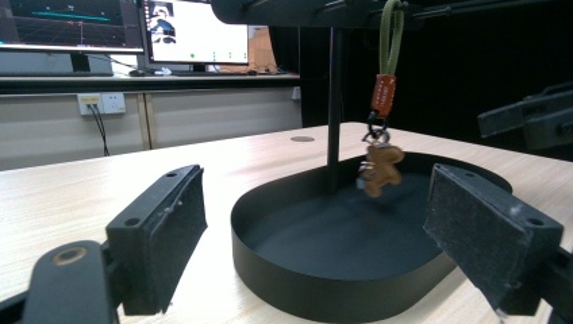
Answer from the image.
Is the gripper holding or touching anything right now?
No, the gripper's jaws are open and not holding anything.
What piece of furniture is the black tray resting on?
The black tray is on a light wood tabletop.
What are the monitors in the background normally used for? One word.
Display
So how far away from us is the brown bear charm at (381, 161) in this picture?
It's about 0.289 m away.
How much distance separates the camera from the tray at (337, 297)?
I'd say 0.159 m.
